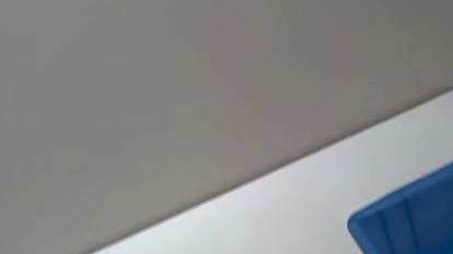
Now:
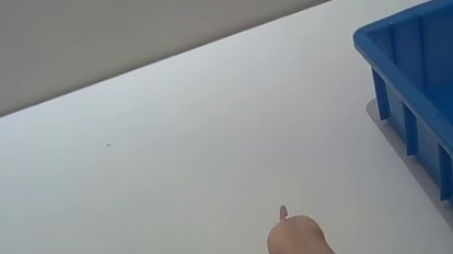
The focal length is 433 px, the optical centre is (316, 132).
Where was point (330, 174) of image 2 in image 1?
out of view
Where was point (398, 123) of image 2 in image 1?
out of view
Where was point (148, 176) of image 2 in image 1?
out of view
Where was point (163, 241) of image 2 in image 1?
out of view
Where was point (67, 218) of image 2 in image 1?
out of view
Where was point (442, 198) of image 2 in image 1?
out of view
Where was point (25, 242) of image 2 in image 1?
out of view
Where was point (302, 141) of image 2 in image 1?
out of view
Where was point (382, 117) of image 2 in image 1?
out of view
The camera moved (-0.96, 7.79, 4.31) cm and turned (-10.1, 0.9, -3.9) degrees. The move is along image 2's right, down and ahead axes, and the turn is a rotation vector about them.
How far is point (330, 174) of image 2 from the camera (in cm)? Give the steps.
In image 1: out of view, so can't triangulate
Depth by eye ≈ 30.5 cm
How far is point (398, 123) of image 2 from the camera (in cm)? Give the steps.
In image 1: out of view, so can't triangulate
Depth by eye ≈ 30.7 cm
